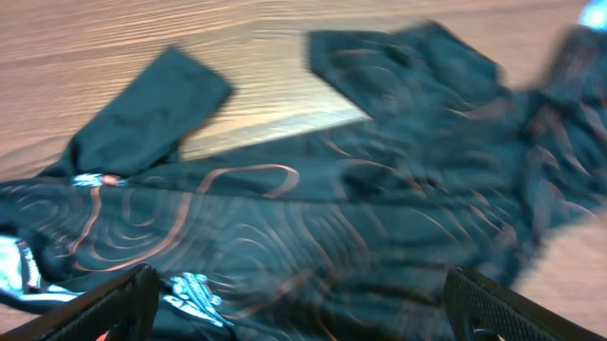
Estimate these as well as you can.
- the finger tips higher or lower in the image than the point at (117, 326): higher
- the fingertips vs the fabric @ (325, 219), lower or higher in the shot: lower
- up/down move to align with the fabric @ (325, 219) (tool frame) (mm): 86 down
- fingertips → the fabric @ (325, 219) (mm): 187
